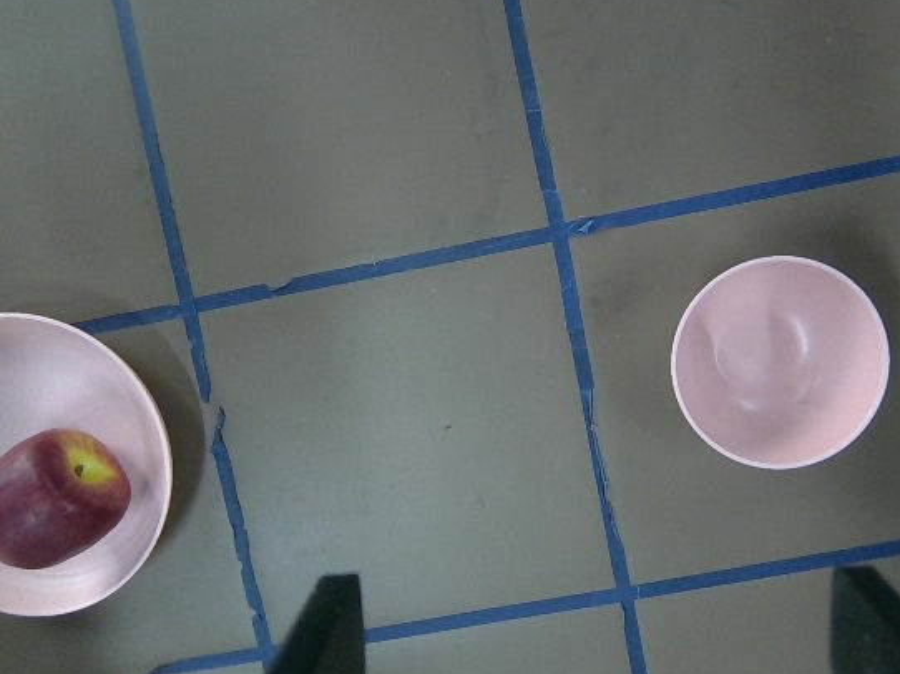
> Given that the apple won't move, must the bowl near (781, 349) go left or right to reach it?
left
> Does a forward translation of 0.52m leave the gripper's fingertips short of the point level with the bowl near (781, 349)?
no
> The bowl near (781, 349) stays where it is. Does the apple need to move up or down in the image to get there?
up
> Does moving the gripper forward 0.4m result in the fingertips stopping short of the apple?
no
